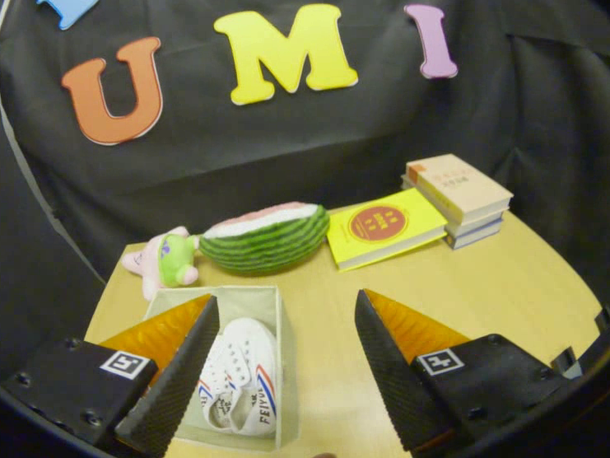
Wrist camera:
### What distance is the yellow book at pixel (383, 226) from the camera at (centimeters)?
About 57 centimeters

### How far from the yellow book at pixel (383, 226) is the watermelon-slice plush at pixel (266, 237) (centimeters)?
About 27 centimeters

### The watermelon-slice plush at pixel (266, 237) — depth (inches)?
About 20 inches

